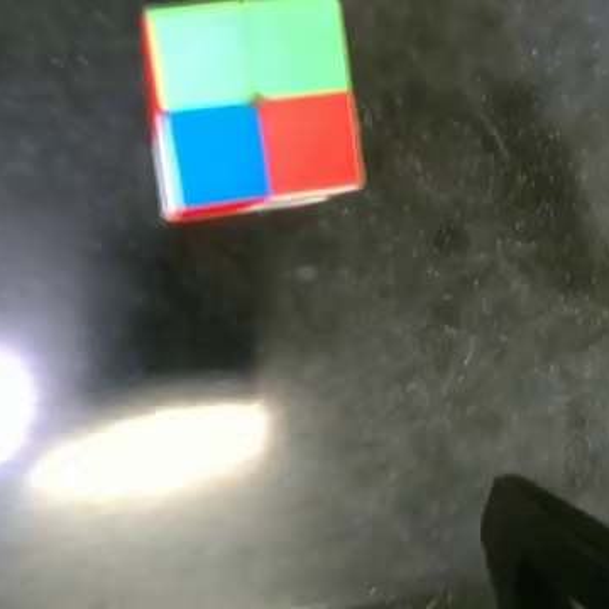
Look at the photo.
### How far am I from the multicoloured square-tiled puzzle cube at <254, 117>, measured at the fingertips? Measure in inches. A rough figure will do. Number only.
4

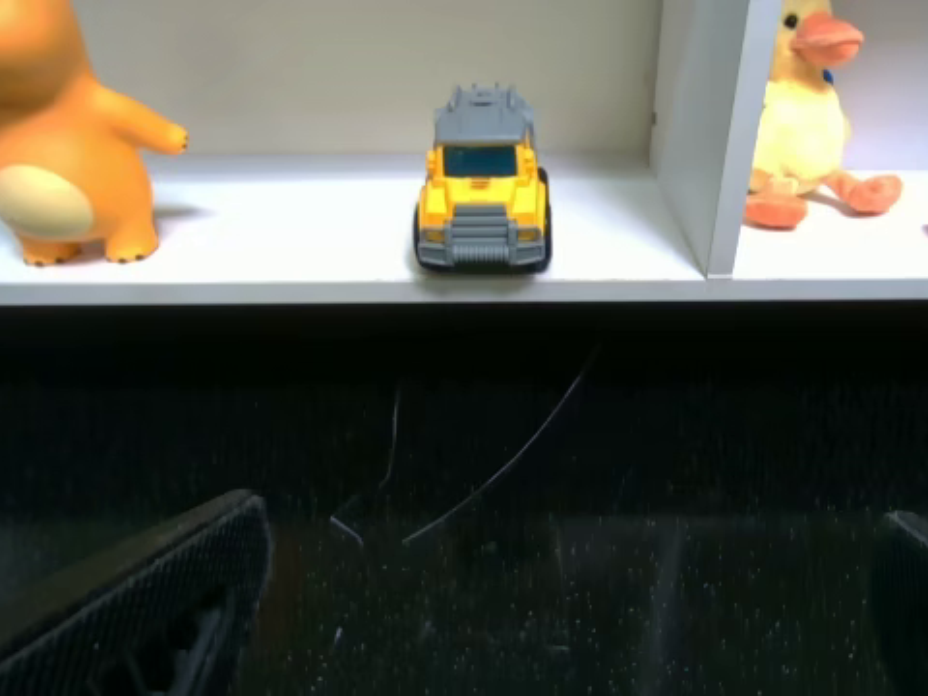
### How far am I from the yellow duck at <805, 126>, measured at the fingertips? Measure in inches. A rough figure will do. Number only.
13

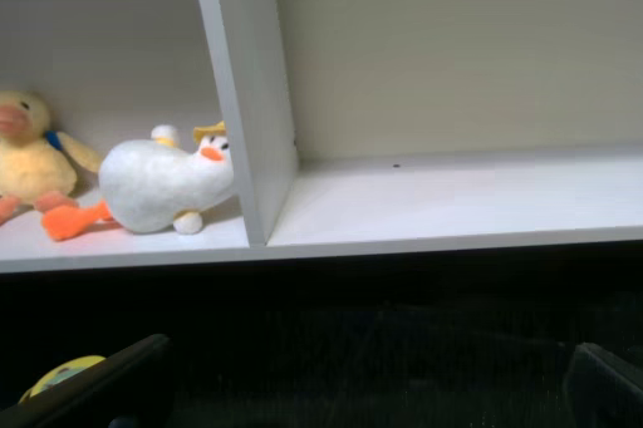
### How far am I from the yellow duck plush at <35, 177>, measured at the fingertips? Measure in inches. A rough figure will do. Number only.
17

